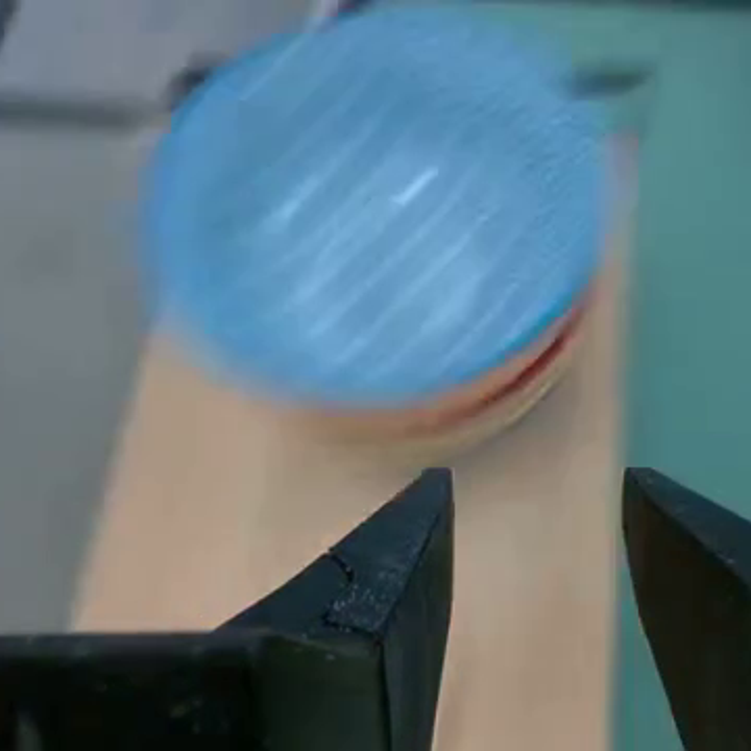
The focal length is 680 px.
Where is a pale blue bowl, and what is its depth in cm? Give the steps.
Pixel: (378, 199)
Opposite edges: (147, 208), (606, 208)
Apparent span = 606 - 147 = 459 px
Actual span ≈ 11.6 cm
Distance from the camera = focal length · actual span / apparent span = 680 · 11.6 / 459 = 17.2 cm
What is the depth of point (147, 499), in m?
0.264
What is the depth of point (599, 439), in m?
0.258
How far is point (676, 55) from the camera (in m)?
0.514
